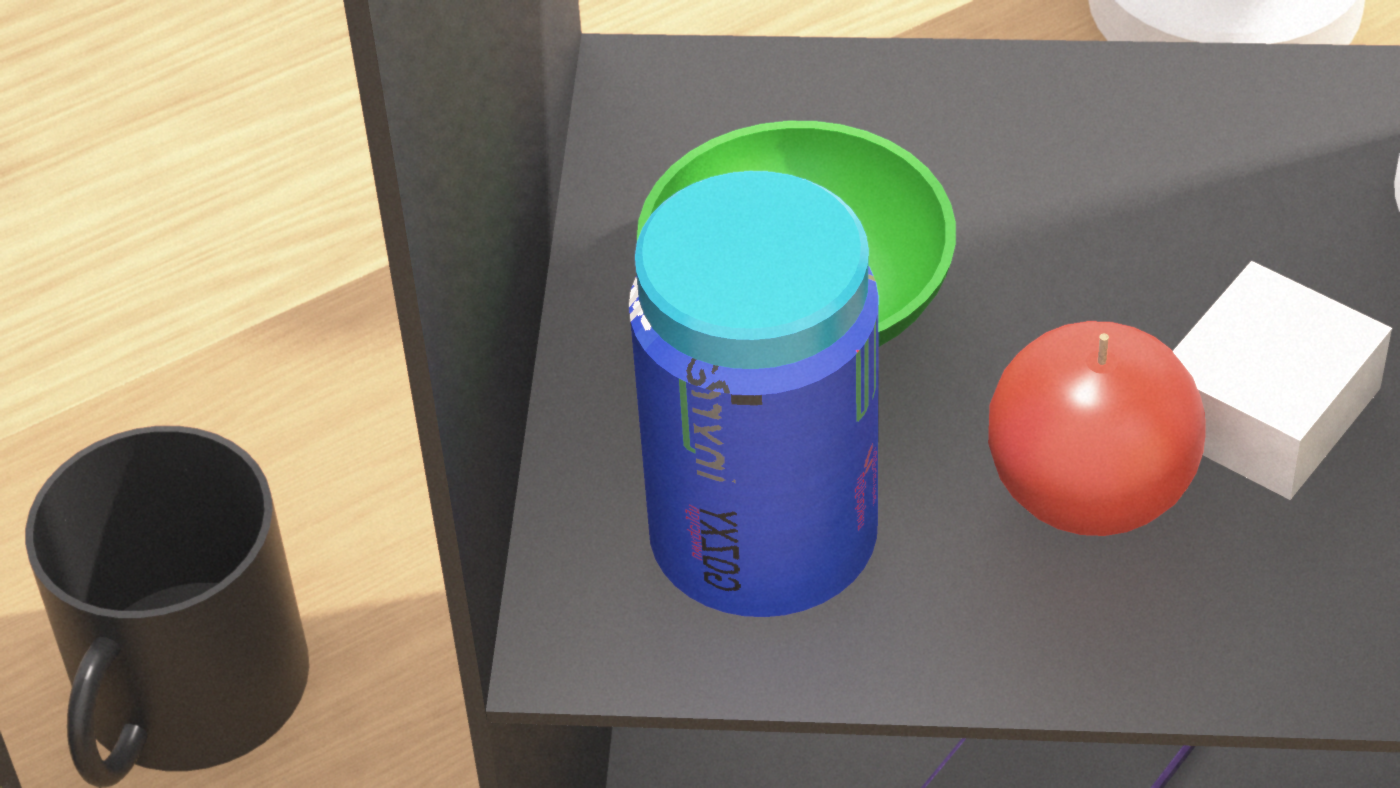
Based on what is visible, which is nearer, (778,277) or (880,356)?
(778,277)

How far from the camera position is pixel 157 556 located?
1196 mm

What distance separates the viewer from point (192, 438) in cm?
114.4

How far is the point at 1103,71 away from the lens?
981mm

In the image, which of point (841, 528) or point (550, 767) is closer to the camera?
point (841, 528)

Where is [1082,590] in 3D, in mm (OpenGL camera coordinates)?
(107, -55, -842)

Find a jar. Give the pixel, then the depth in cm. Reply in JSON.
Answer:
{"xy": [757, 392], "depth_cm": 76.3}

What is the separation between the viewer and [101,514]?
1163mm

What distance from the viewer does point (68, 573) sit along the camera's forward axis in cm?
115.9

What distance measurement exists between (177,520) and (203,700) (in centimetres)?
8.8

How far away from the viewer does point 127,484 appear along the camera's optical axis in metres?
1.16

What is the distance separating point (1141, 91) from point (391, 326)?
1.441 feet

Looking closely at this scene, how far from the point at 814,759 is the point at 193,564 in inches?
10.37

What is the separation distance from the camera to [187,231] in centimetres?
225.6

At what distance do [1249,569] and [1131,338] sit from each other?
74 millimetres

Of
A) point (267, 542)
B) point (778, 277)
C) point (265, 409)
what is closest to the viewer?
point (778, 277)

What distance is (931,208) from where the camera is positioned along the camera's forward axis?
0.91 m

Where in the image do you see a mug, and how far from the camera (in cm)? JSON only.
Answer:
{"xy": [157, 553], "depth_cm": 119.5}

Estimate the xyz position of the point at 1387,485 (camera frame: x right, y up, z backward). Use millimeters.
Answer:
(197, -26, -862)
